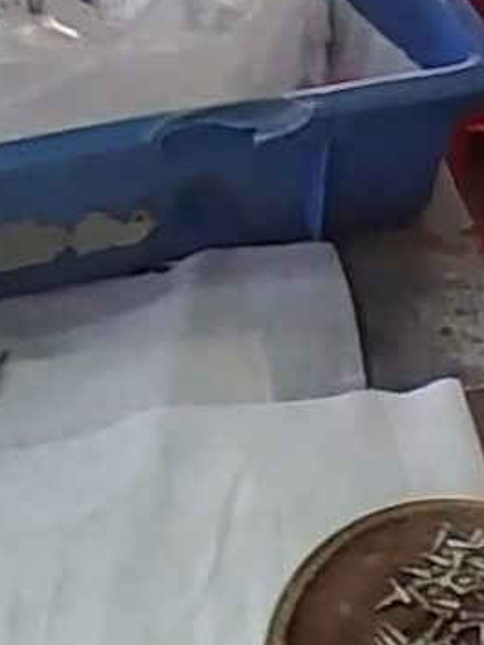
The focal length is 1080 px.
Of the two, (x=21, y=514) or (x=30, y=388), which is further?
(x=30, y=388)

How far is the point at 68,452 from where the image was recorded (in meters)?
0.354

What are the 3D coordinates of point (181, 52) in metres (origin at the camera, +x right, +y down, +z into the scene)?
(-0.021, -0.093, 0.369)

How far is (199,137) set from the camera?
0.358 m

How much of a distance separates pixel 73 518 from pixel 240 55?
0.553 ft

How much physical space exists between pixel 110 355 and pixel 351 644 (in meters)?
0.132

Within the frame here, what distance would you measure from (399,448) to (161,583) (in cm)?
8.9

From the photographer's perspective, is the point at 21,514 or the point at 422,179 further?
the point at 422,179

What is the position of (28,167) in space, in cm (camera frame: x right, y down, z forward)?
(-6.9, -5.0, 34.7)

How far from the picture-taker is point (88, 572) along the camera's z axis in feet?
1.054

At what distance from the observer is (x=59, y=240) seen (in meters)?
0.386

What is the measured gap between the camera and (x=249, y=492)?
13.31 inches

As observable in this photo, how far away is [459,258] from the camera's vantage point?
417 mm

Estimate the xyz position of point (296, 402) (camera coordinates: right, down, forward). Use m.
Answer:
(0.018, 0.027, 0.362)

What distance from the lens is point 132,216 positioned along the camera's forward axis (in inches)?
15.25

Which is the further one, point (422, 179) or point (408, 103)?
point (422, 179)

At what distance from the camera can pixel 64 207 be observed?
374 millimetres

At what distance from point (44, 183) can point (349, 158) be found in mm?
108

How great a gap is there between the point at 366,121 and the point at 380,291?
0.071 metres

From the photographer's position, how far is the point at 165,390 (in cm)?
36.1

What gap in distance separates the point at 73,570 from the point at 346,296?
0.138 metres
